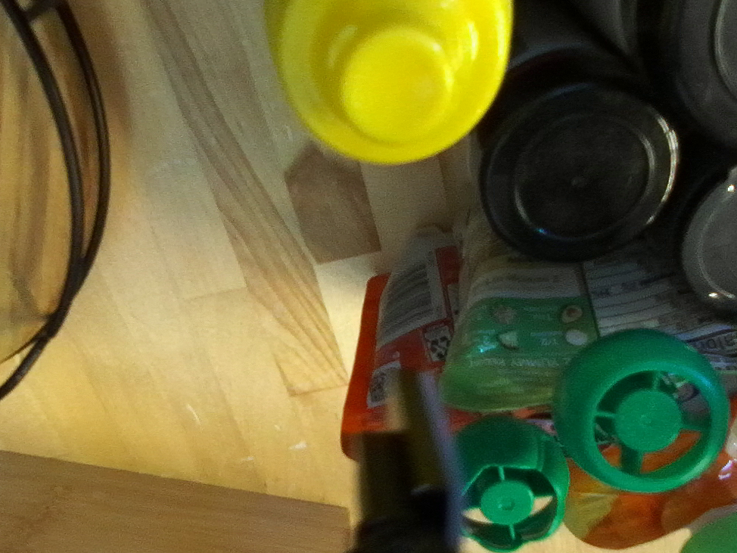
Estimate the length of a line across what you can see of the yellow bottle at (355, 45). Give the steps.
Physical span: about 4.1 cm
Edges: (270, 45), (508, 45)
Span in the image = 508 - 270 = 238 px
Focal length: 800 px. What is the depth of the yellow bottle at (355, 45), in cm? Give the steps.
Distance from the camera = focal length * physical span / span in the image = 800 * 4.1 / 238 = 13.8 cm
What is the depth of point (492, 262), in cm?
22.9
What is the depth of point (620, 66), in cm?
17.3
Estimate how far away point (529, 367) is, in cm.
19.4
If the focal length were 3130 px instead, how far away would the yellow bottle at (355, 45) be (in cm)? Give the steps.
Distance from the camera = focal length * physical span / span in the image = 3130 * 4.1 / 238 = 53.9 cm
